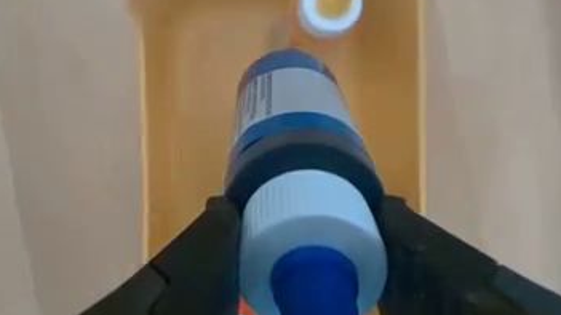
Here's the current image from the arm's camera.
What depth would a depth sensor at the camera report for the food coloring bottle at pixel (294,127)? -> 4.3 inches.
Distance, the food coloring bottle at pixel (294,127) to the point at (114,107)? -> 9.0 inches.
What's the distance to the point at (171,48) from the camera position? -> 12.1 inches.
